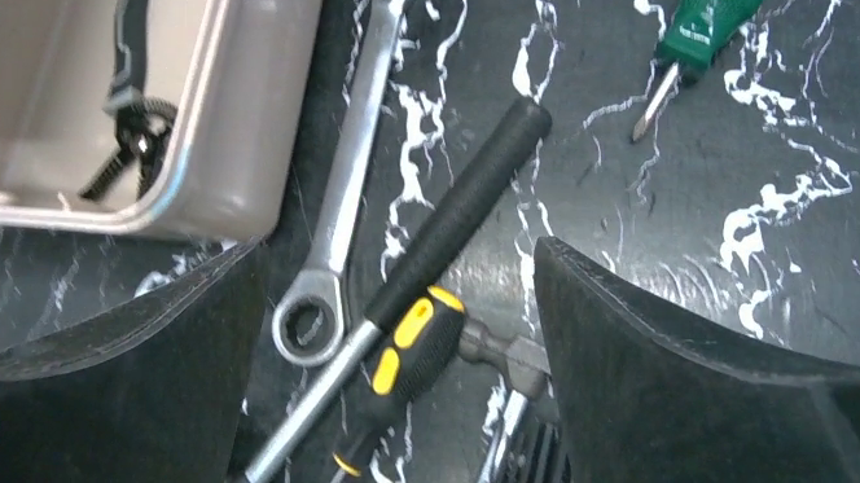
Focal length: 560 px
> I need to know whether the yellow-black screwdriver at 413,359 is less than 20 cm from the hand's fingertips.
Yes
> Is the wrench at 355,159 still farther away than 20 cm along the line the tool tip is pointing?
No
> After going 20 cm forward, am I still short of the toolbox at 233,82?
No
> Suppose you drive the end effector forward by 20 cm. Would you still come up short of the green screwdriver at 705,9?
No
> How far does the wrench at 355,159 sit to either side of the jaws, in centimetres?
Left: 2.3 cm
